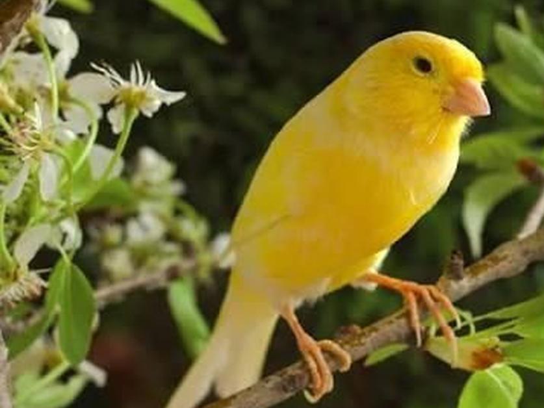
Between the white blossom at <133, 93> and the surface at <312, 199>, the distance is 40 mm.
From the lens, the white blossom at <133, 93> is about 350 mm away.
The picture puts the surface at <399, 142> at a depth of 359 mm.
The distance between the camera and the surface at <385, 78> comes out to 361 mm.
